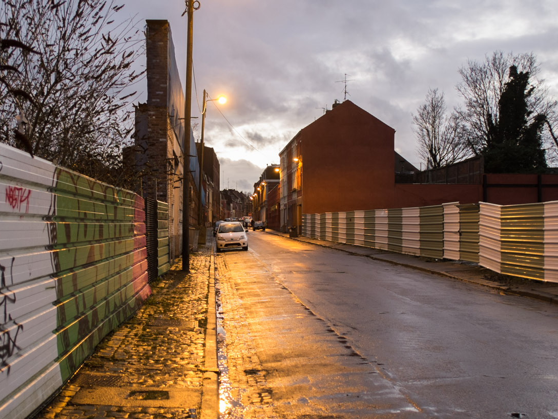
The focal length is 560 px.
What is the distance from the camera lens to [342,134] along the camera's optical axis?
52023 mm

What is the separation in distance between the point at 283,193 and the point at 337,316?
6251cm

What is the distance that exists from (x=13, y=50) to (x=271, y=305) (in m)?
6.50

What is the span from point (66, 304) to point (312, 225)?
42655mm

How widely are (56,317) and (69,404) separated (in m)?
0.77

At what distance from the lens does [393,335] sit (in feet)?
25.9

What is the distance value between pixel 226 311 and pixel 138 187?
476 cm

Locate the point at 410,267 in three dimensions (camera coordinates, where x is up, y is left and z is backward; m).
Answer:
(-2.00, -4.49, -19.53)

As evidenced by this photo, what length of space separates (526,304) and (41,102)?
927 cm

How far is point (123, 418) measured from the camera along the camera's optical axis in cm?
449

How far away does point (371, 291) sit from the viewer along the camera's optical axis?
1287 cm

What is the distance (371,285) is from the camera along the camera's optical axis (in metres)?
13.9

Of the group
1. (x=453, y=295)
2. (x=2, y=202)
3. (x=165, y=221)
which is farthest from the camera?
(x=165, y=221)

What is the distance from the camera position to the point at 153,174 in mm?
14465

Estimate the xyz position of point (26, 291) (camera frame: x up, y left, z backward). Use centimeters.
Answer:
(-63, 194, -426)

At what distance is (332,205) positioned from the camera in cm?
5239

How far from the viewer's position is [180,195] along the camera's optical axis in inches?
1030

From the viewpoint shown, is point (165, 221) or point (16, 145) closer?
point (16, 145)

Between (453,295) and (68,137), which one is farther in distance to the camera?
(453,295)

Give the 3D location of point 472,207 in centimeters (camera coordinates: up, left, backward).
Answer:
(6, -615, -1827)

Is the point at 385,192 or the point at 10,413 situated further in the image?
the point at 385,192

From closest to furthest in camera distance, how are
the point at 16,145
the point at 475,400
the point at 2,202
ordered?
the point at 2,202, the point at 475,400, the point at 16,145

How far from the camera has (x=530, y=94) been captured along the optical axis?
56507 millimetres
